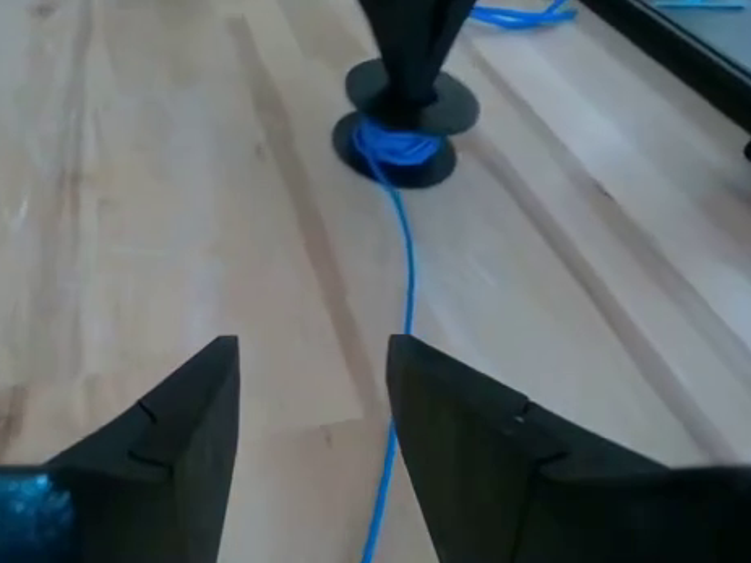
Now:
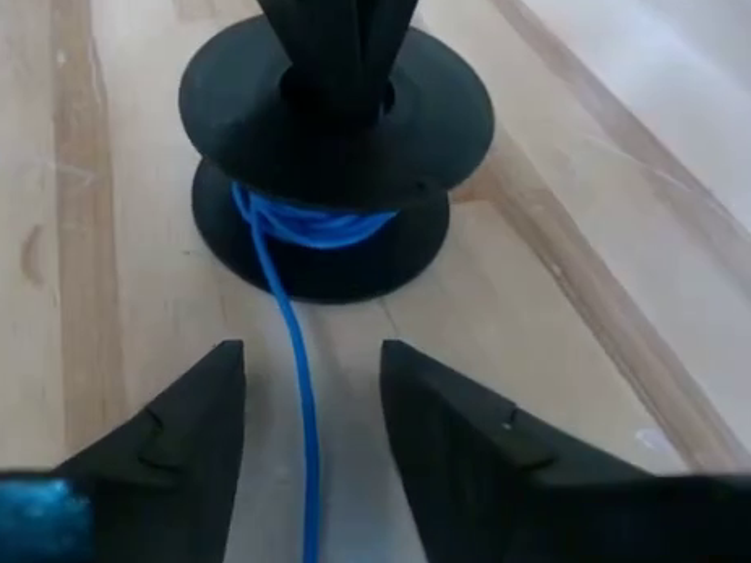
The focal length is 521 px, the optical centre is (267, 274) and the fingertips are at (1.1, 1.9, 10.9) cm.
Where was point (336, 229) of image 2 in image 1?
[409, 155]
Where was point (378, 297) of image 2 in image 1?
[429, 188]
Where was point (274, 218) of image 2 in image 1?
[379, 149]
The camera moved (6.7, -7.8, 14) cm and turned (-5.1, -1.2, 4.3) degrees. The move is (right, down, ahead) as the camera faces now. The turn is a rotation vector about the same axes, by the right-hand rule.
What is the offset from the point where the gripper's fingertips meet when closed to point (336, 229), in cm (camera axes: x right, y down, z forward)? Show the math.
In image 1: (409, 155)
Lens distortion: small
Without the rotation = (409, 155) rotated by (5.1, 1.2, -4.3) degrees = (413, 93)
Shift in y = 93 - 229 = -136 px
Pixels from centre = 93 - 274 = -181 px
Depth = (focal length · move down - pixels from centre · move ahead) / shift = (521 · (-7.8) - (-181) · 14) / (-136) = (-4063.8 - (-2534)) / (-136) = -1529.8 / (-136) = 11.2 cm
Right of the camera = (x - centre x) · depth / focal length = (336 - 267) · 11.2 / 521 = 1.5 cm
Down from the camera = (y - centre y) · depth / focal length = (229 - 274) · 11.2 / 521 = -1.0 cm
From the fingertips = (right, down, depth) - fingertips = (1.5, -1.0, 11.2) - (1.1, 1.9, 10.9) = (0.4, -2.9, 0.3) cm
Is that point where the fingertips would close? no
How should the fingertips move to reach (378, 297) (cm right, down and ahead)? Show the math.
In image 1: (429, 188)
Lens distortion: small
Without the rotation = (429, 188) rotated by (5.1, 1.2, -4.3) degrees = (436, 126)
Shift in y = 126 - 297 = -171 px
Pixels from centre = 126 - 274 = -148 px
Depth = (focal length · move down - pixels from centre · move ahead) / shift = (521 · (-7.8) - (-148) · 14) / (-171) = (-4063.8 - (-2072)) / (-171) = -1991.8 / (-171) = 11.6 cm
Right of the camera = (x - centre x) · depth / focal length = (378 - 267) · 11.6 / 521 = 2.5 cm
Down from the camera = (y - centre y) · depth / focal length = (297 - 274) · 11.6 / 521 = 0.5 cm
From the fingertips = (right, down, depth) - fingertips = (2.5, 0.5, 11.6) - (1.1, 1.9, 10.9) = (1.4, -1.4, 0.7) cm
Is that point where the fingertips would close? maybe
